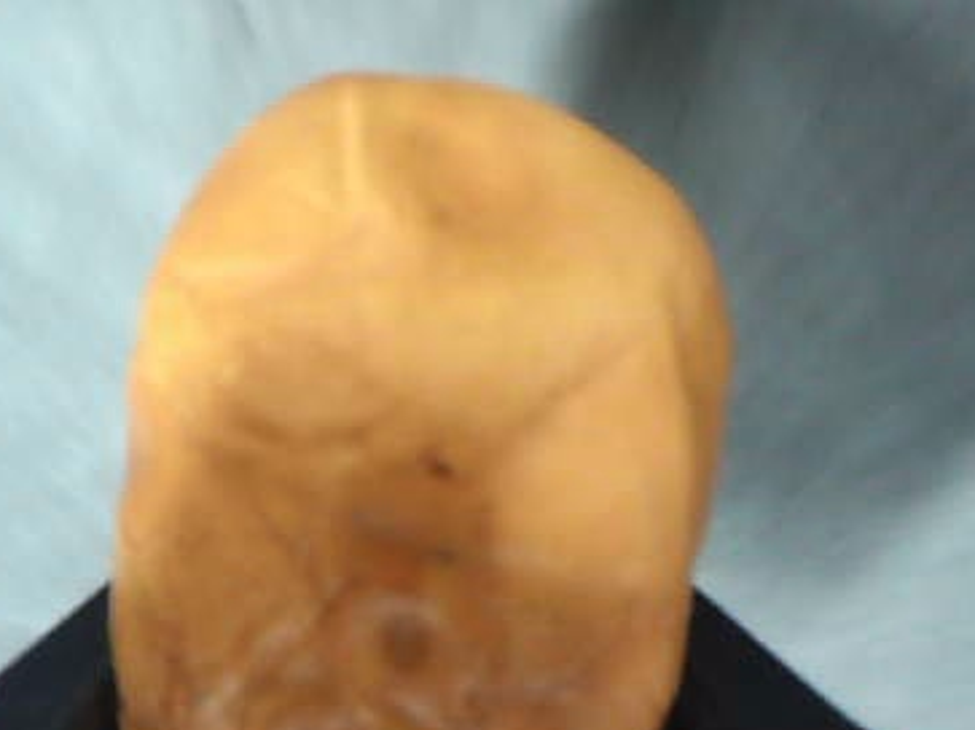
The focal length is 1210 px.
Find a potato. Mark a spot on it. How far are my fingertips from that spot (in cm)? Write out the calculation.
Where the fingertips would meet: at (383, 584), depth: about 12.3 cm
Potato: at (420, 513), depth: about 8.0 cm
Forward = object depth - fingertip depth = 8.0 - 12.3 = -4.3 cm
Right of the fingertips: about 0.2 cm
Down from the fingertips: about -1.5 cm
Straight-line distance = sqrt(forward^2 + right^2 + down^2) = sqrt((-4.3)^2 + 0.2^2 + (-1.5)^2) = 4.6 cm
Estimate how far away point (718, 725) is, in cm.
8.5
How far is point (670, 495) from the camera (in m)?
0.084
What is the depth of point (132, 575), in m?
0.089
